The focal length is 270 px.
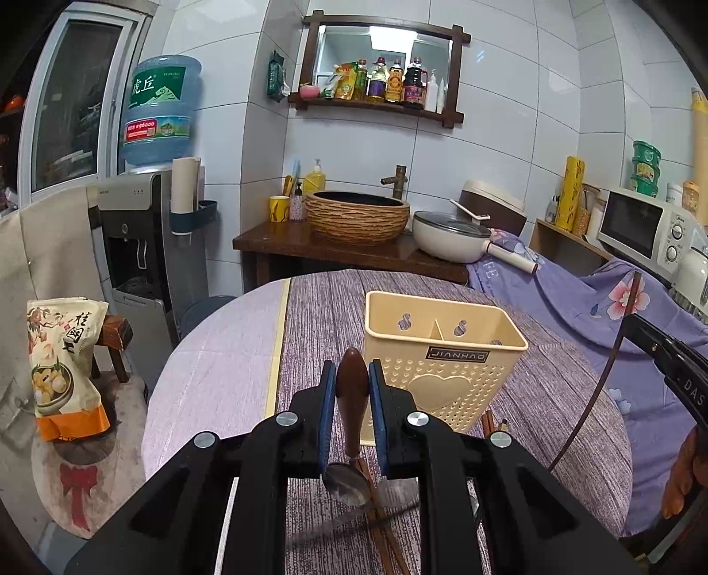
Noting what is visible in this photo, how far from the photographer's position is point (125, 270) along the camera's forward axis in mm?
715

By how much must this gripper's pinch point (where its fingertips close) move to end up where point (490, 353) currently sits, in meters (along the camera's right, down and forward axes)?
(0.111, 0.010, 0.066)

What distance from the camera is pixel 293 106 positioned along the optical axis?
1.015 m

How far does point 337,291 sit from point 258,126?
0.740 metres

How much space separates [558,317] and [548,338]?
24.4cm

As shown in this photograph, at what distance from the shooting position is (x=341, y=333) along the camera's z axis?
0.449 meters

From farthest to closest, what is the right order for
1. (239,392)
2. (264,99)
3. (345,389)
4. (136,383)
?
(264,99) → (136,383) → (239,392) → (345,389)

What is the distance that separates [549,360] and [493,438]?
504mm

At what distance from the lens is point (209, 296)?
3.417ft

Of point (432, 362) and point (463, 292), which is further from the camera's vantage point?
point (463, 292)

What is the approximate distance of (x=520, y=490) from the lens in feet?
0.143

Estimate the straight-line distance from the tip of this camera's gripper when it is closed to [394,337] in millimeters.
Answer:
69

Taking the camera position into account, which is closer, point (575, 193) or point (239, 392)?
point (239, 392)

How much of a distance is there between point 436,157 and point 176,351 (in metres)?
1.208

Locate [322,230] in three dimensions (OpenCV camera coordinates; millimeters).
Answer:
(-104, -224, 888)

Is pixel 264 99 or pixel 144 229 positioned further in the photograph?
pixel 264 99

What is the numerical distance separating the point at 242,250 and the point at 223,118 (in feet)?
1.650

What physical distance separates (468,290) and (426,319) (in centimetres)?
47.2

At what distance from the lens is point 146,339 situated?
2.653 feet

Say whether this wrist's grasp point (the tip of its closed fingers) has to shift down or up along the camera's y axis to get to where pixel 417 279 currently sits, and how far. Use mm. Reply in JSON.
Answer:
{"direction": "up", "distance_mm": 81}

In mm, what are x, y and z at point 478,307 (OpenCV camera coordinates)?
(125, 10, 254)

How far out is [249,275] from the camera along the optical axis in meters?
1.015

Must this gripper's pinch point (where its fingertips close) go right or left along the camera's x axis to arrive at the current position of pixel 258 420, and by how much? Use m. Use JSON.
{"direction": "left", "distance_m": 0.109}

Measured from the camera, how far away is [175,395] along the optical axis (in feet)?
0.911

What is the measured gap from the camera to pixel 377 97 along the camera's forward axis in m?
0.903

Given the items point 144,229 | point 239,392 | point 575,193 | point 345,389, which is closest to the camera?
point 345,389

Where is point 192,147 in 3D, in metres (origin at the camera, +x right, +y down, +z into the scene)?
(-0.596, -0.557, 0.761)
